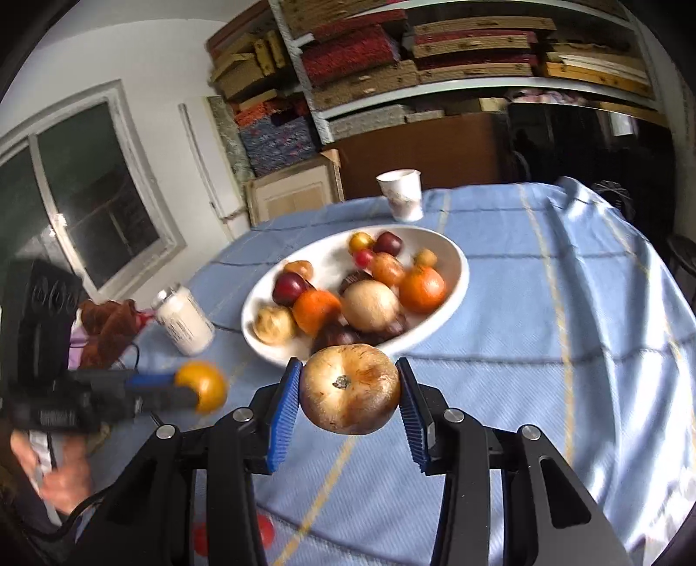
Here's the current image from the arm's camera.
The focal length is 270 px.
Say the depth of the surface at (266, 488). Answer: 0.157 m
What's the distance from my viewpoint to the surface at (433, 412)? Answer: 0.081 m
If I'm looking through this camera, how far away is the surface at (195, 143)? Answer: 1.194 m
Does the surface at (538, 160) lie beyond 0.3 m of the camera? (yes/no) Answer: yes
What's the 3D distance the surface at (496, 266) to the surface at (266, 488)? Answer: 0.326 m
